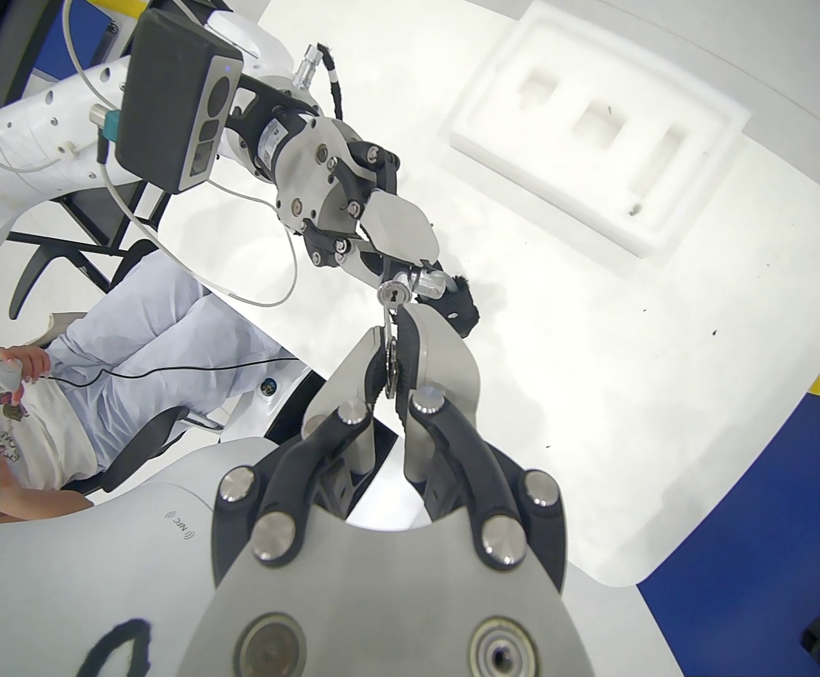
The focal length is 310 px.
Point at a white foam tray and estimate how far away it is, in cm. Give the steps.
Position in the image: (576, 113)
Endpoints: (553, 203), (643, 48)
Size in pixels = √((643 − 553)² + (203 − 48)²) = 179 px
Actual size ≈ 21.9 cm
Distance = focal length × actual size ÷ size in pixels = 310 × 21.9 ÷ 179 = 37.9 cm
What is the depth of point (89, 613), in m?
0.201
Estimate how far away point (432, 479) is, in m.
0.085
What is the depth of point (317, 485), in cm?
7.1
